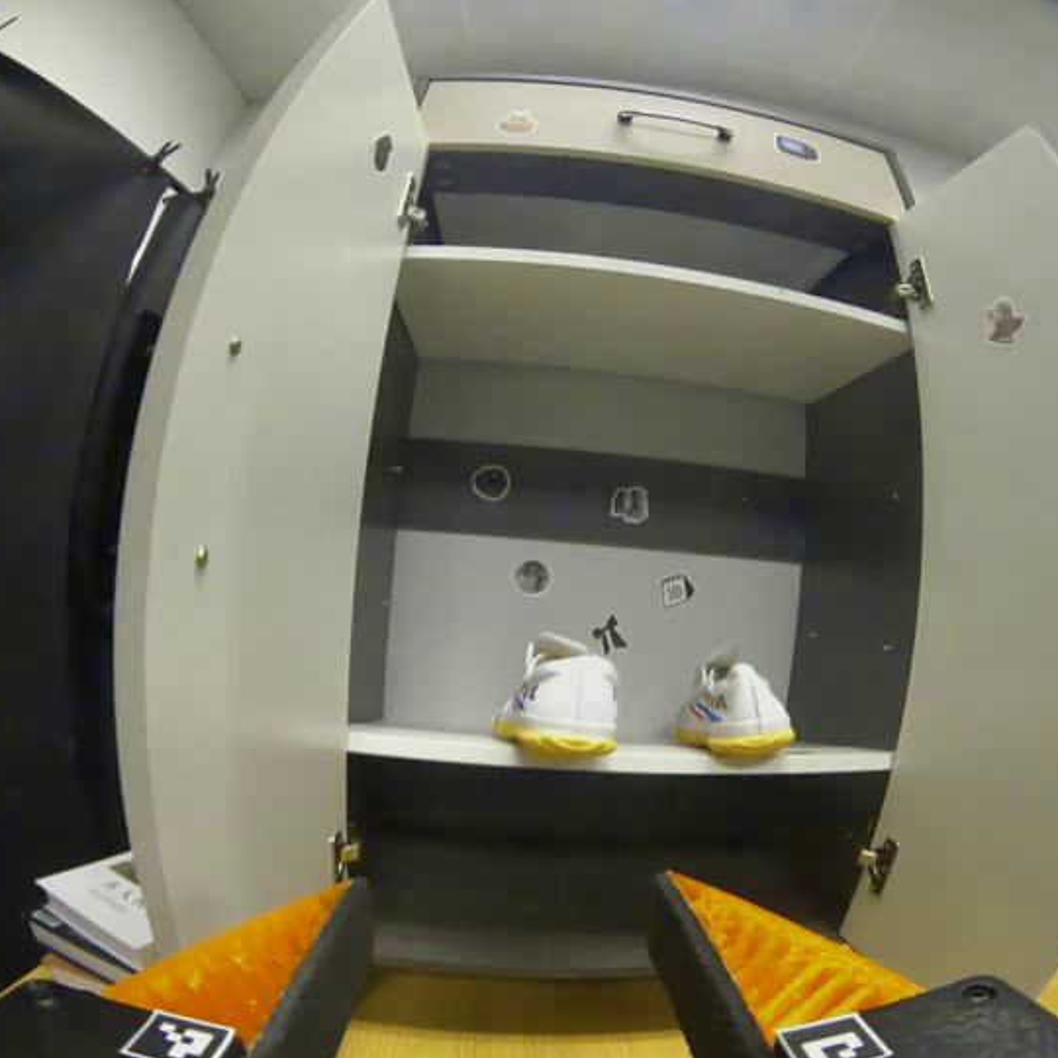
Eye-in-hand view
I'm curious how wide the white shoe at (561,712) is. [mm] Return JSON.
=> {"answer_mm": 64}
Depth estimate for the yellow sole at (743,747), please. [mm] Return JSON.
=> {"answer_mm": 399}
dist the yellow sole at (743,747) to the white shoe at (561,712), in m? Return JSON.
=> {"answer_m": 0.13}
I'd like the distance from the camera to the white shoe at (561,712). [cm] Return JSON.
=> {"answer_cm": 37}
